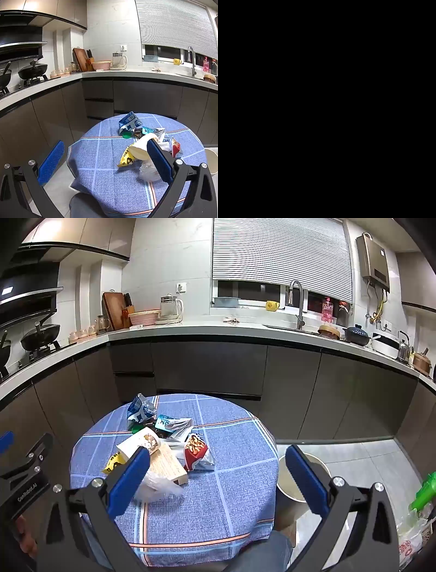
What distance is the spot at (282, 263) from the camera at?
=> Approximately 41.3 inches.
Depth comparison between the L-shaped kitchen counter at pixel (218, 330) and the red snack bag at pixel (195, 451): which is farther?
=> The L-shaped kitchen counter.
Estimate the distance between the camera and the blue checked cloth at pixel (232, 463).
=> Approximately 14.2 inches.
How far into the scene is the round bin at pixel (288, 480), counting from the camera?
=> Approximately 21.3 inches.
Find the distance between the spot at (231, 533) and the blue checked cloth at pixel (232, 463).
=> Approximately 6.6 inches.
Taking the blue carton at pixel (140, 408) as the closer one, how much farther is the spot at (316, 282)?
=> Approximately 25.1 inches.
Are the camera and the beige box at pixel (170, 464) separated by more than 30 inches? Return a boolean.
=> False
